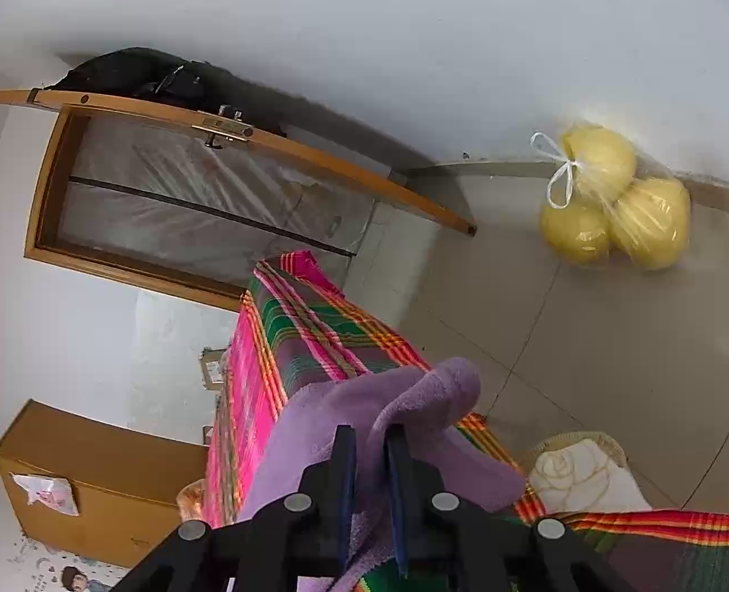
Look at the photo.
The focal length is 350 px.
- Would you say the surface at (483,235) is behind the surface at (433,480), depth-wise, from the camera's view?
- Yes.
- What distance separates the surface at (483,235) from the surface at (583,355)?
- 559 millimeters.
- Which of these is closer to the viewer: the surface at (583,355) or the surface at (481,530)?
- The surface at (481,530).
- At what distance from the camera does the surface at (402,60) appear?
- 665 millimeters.
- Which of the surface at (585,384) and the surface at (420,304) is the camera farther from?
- The surface at (420,304).
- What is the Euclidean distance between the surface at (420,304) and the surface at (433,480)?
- 1266 millimeters.
